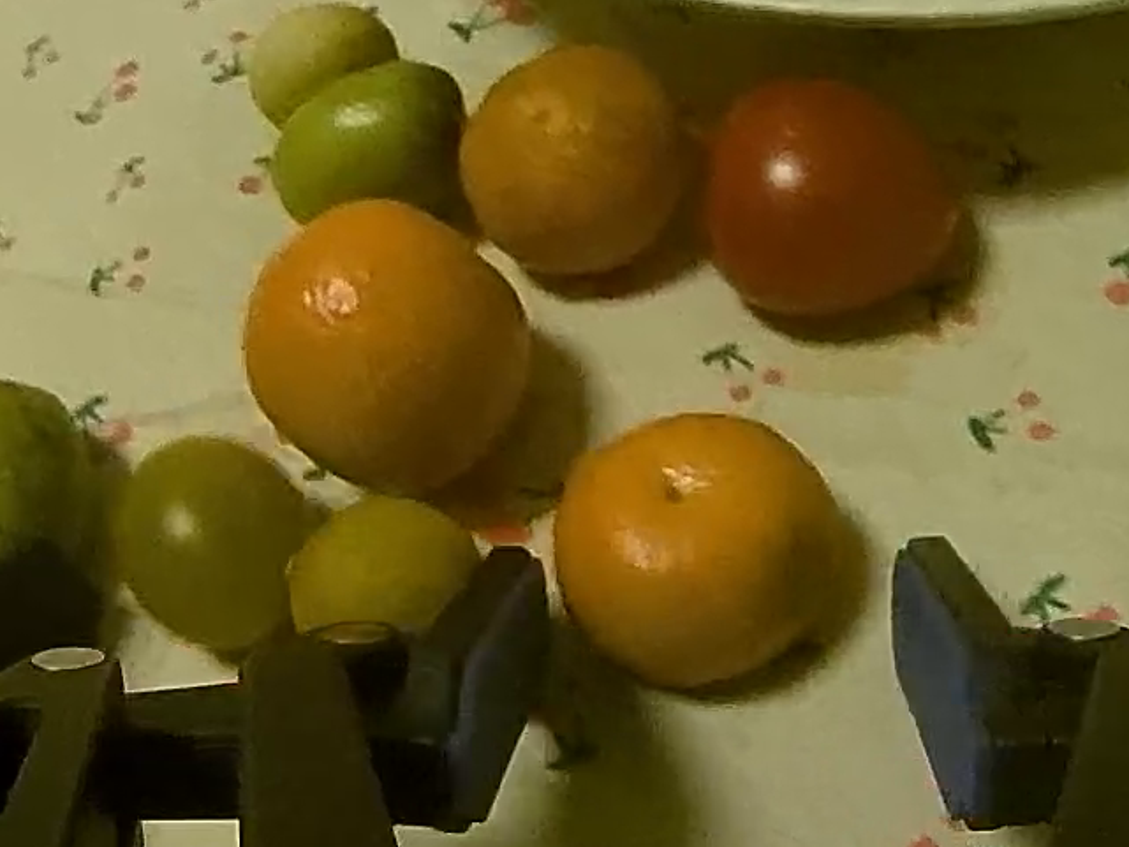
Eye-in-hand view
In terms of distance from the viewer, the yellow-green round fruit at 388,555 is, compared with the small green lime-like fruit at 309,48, closer.
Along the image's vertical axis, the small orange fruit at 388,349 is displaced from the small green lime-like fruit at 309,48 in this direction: down.
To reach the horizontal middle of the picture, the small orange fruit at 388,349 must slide right.
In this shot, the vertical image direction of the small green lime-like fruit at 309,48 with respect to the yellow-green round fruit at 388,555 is up.
